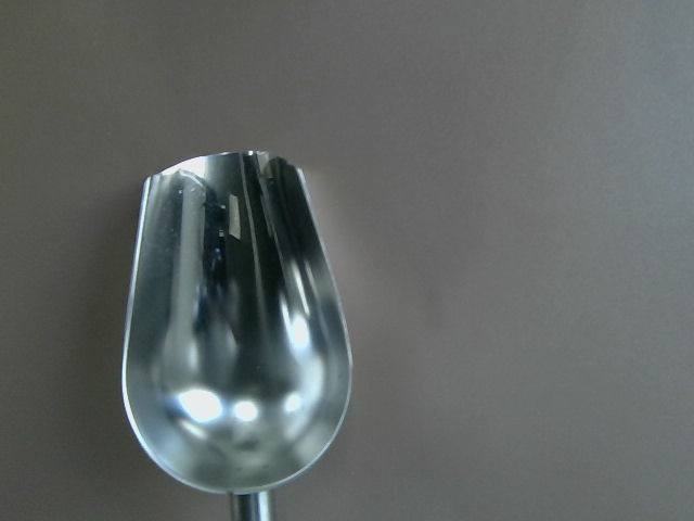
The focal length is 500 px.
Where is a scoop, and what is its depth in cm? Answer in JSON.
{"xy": [236, 358], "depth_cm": 23.1}
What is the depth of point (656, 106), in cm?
23.4
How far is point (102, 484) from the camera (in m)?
0.268
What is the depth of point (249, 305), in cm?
23.1
